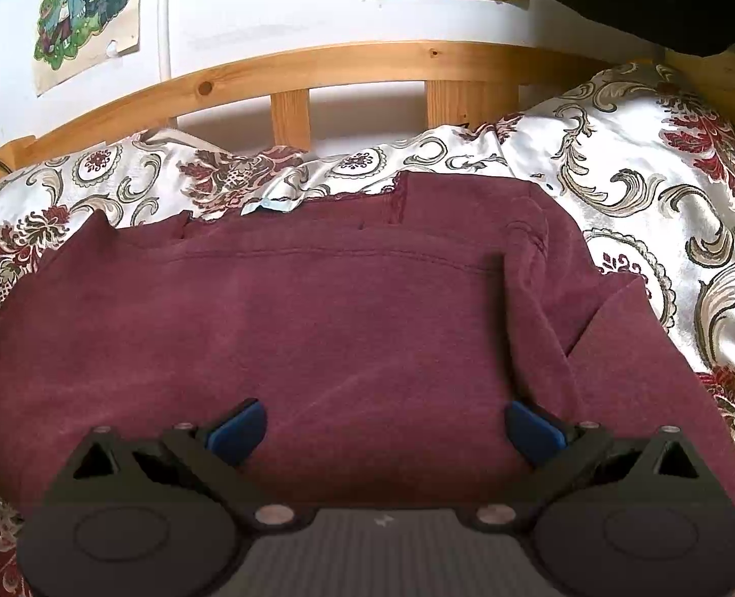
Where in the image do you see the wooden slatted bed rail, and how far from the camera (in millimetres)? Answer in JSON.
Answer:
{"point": [331, 68], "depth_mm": 390}
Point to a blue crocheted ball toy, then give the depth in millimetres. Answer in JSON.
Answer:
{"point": null, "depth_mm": null}
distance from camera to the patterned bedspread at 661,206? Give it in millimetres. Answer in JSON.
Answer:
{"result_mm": 197}
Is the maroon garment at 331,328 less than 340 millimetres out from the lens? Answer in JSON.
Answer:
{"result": true}
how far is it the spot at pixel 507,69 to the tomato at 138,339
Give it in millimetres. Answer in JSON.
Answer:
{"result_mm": null}
